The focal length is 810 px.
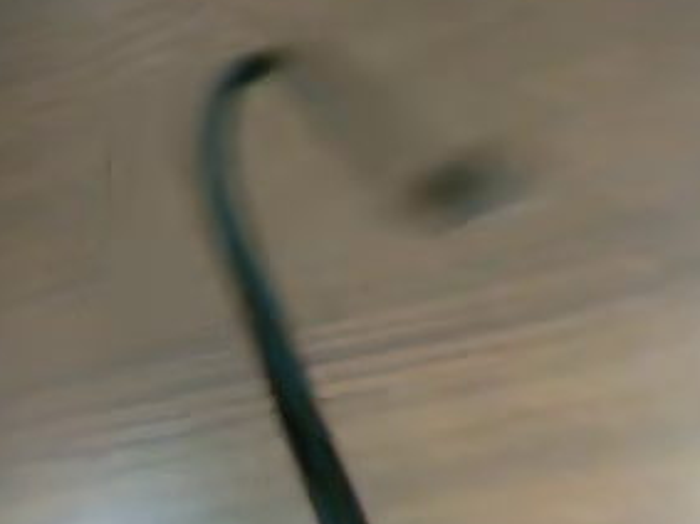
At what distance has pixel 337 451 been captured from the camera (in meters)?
0.38

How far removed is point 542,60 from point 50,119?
233mm

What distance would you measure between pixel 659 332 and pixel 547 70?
0.388ft

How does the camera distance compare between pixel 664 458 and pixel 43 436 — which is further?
pixel 43 436

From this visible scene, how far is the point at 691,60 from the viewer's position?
30.6cm

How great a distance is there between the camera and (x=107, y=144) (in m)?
0.39

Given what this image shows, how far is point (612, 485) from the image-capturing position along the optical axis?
342mm

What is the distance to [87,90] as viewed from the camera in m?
0.39

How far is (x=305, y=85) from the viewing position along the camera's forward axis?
14.05 inches

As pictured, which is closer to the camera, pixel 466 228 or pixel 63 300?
pixel 466 228

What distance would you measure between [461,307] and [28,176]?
22.2cm

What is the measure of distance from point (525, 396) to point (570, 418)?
0.02 metres

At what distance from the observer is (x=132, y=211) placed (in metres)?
0.39

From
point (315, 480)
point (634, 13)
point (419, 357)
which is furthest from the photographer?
point (315, 480)

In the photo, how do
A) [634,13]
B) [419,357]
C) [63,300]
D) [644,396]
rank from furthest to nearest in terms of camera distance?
[63,300] → [419,357] → [644,396] → [634,13]

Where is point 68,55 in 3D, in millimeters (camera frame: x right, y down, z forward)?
(-131, -96, 391)

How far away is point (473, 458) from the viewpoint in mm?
359

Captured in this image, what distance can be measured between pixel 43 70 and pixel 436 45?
190 millimetres

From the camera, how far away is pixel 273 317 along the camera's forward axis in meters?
0.38

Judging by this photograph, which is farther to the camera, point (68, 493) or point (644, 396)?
point (68, 493)

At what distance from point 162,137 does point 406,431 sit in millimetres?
177

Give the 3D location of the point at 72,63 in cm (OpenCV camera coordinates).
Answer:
(-12.8, -9.3, 39.0)

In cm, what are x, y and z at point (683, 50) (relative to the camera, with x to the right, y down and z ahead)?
(13.1, -8.3, 30.7)
